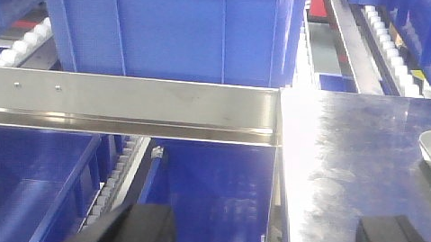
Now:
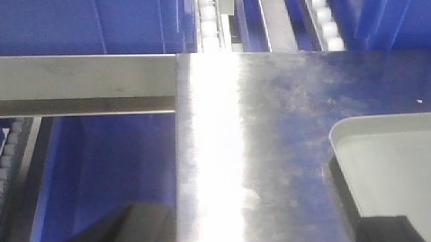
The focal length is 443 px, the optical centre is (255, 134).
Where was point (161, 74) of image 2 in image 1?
[263, 107]
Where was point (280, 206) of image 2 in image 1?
[374, 183]
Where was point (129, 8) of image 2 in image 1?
[248, 45]
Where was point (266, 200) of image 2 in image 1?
[362, 178]
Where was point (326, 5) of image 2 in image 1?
[408, 73]
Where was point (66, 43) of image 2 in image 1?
[193, 72]
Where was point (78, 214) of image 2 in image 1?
out of view
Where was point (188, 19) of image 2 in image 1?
[293, 59]
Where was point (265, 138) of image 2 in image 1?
[359, 142]
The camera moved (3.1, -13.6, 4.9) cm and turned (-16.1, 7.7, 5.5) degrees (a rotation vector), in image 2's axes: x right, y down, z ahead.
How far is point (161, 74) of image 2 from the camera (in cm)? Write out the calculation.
Same point in image 1: (263, 107)
Lens distortion: small
Corrected for the turn = (263, 107) rotated by (16.1, -7.7, -5.5) degrees = (192, -22)
Disparity in y = -22 - 74 = -96 px
Pixels from centre = -22 - 134 = -156 px
Depth = (focal length * move down - pixels from centre * move ahead) / disparity = (443 * (-13.6) - (-156) * 4.9) / (-96) = (-6024.8 - (-764.4)) / (-96) = -5260.4 / (-96) = 54.8 cm
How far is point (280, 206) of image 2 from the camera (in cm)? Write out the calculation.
Same point in image 1: (374, 183)
Lens distortion: small
Corrected for the turn = (374, 183) rotated by (16.1, -7.7, -5.5) degrees = (311, 49)
Disparity in y = 49 - 206 = -157 px
Pixels from centre = 49 - 134 = -85 px
Depth = (focal length * move down - pixels from centre * move ahead) / disparity = (443 * (-13.6) - (-85) * 4.9) / (-157) = (-6024.8 - (-416.5)) / (-157) = -5608.3 / (-157) = 35.7 cm
